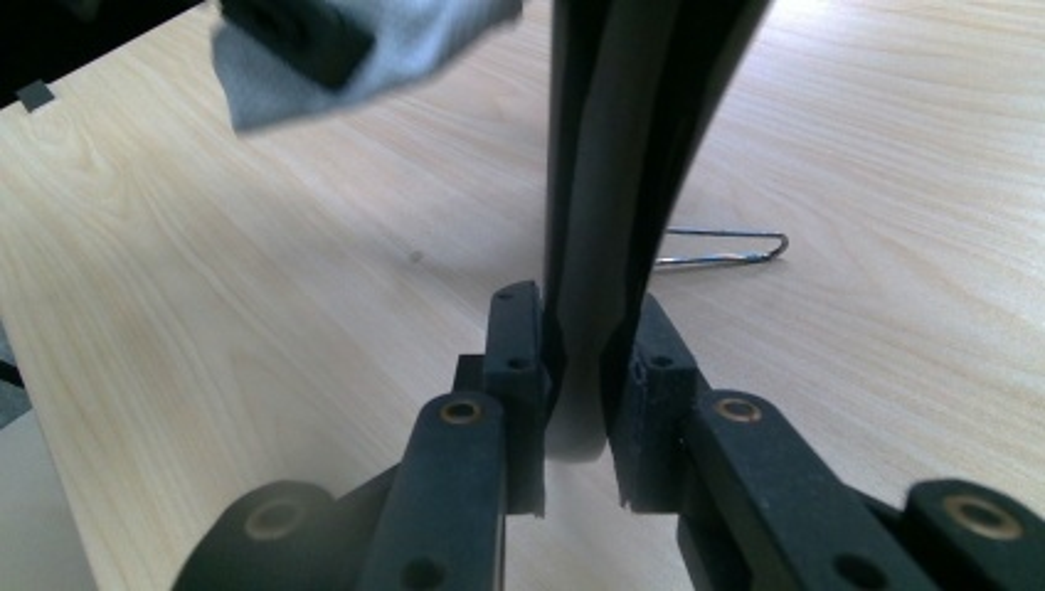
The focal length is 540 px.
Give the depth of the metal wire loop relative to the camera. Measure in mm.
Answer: 194 mm
